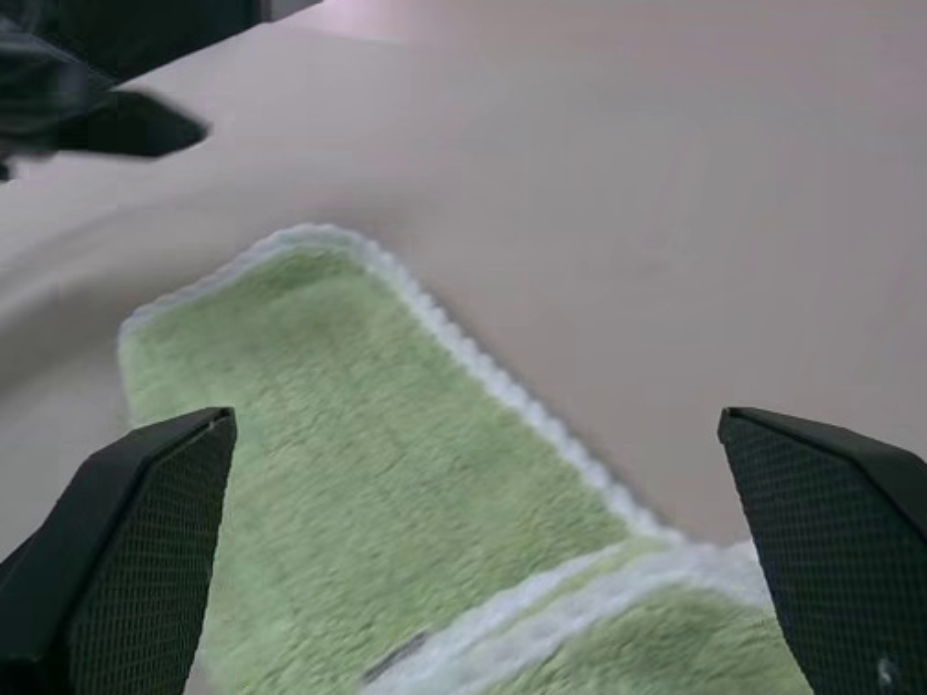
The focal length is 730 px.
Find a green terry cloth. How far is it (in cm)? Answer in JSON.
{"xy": [450, 611], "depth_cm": 16.3}
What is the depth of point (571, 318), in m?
0.235
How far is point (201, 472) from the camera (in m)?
0.087
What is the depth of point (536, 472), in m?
0.188
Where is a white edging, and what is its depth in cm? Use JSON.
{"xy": [307, 237], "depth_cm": 29.1}
